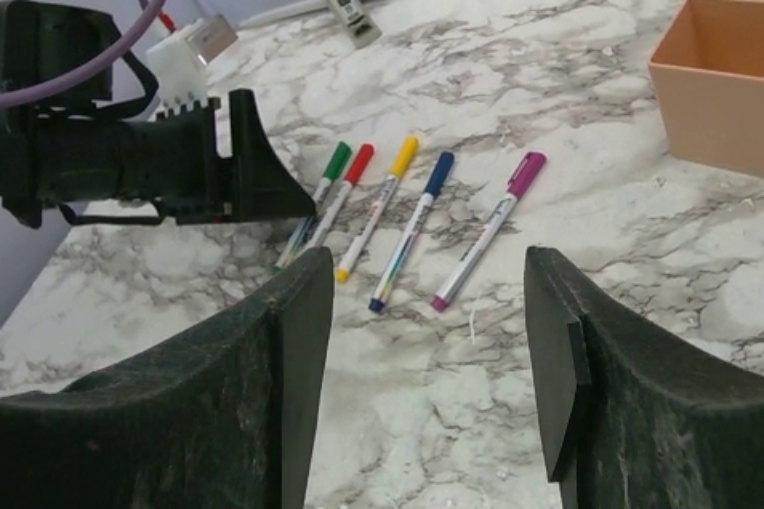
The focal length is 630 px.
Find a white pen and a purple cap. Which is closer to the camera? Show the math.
White pen: pixel (410, 146), depth ≈ 54.3 cm
Purple cap: pixel (535, 162), depth ≈ 47.3 cm
Depths: 47.3 < 54.3
Closer to the camera: purple cap
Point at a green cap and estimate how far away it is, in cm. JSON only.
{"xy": [343, 151], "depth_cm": 57.8}
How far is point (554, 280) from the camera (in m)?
0.116
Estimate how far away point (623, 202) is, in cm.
42.8
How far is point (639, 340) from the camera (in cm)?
8.8
